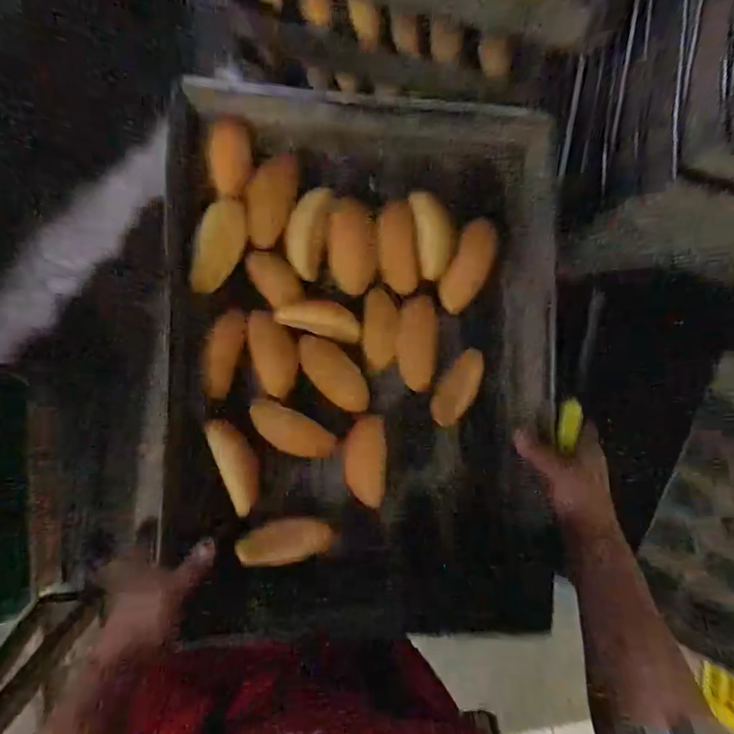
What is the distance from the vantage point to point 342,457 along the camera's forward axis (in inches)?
18.98

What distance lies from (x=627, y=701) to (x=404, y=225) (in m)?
0.45

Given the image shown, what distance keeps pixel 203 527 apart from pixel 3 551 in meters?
0.46

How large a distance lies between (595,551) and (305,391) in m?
0.31

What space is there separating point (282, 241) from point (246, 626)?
1.200ft

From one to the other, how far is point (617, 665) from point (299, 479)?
0.31m

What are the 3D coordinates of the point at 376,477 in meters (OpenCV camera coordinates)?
(0.009, 0.112, 0.479)

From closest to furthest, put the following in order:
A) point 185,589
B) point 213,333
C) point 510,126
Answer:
1. point 185,589
2. point 213,333
3. point 510,126

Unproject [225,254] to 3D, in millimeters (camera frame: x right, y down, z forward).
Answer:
(-137, -108, 465)

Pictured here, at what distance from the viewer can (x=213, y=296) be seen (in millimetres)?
462

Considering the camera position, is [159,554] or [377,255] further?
[377,255]

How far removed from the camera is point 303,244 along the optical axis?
0.48m

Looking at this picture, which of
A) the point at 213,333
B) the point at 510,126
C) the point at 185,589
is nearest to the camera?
the point at 185,589

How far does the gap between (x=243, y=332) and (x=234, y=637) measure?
10.96 inches

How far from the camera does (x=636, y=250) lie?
645 mm

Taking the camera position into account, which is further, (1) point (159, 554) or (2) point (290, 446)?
(2) point (290, 446)

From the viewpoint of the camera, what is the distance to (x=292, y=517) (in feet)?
1.52

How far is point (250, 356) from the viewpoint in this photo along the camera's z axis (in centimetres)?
47.4

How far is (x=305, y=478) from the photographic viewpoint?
474 millimetres

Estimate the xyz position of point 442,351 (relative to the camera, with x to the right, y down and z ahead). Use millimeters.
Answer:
(77, -15, 496)

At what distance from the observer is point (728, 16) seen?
545mm

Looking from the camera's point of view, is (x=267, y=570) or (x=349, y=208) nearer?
(x=267, y=570)

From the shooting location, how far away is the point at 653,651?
0.37m
